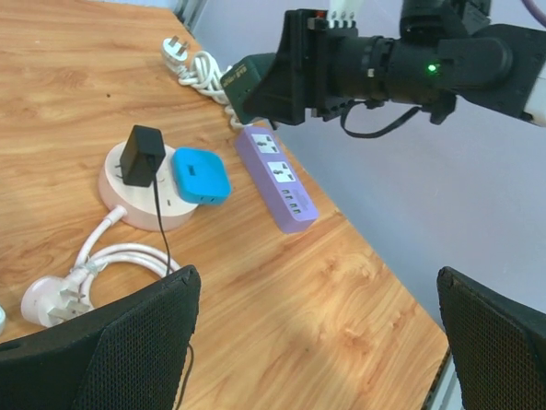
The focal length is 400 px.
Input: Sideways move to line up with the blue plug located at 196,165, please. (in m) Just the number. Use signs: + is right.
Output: -0.136
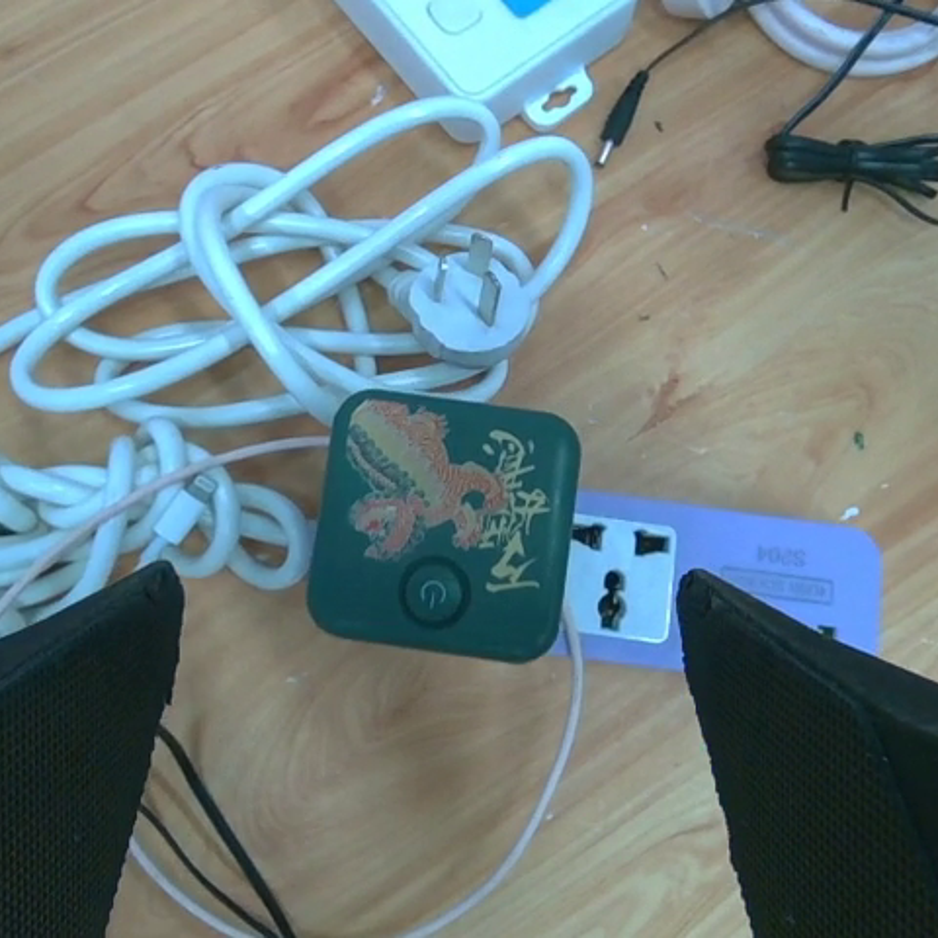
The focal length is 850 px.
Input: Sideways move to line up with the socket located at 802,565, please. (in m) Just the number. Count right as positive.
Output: 0.108
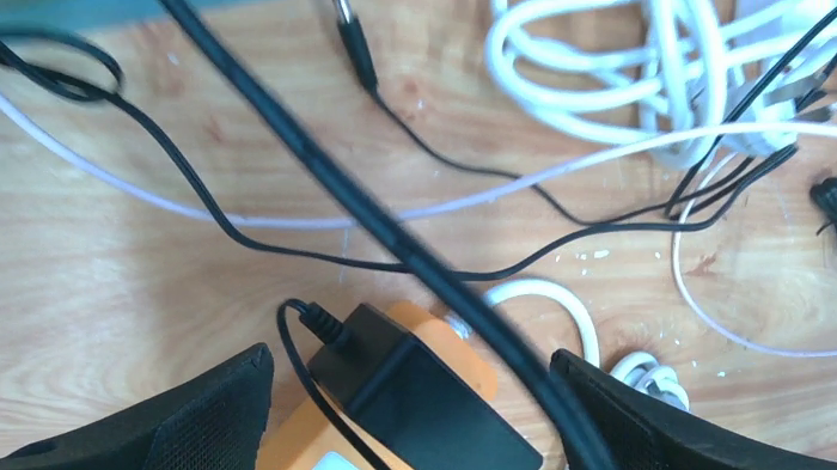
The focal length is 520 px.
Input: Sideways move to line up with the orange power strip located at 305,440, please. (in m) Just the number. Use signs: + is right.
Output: -0.038
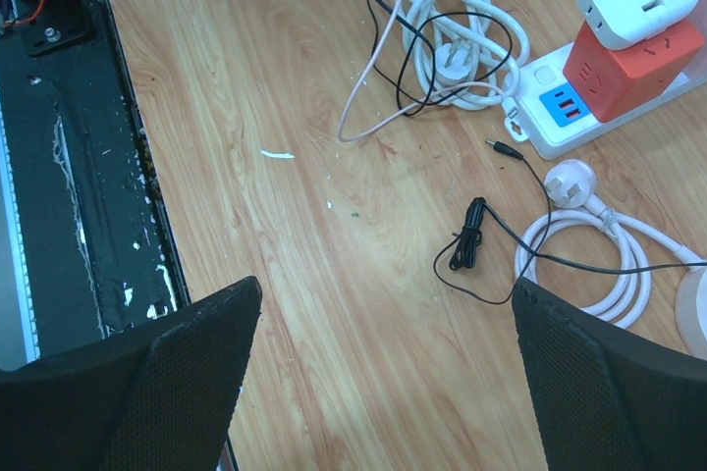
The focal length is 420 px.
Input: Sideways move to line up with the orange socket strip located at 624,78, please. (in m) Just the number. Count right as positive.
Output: 0.155
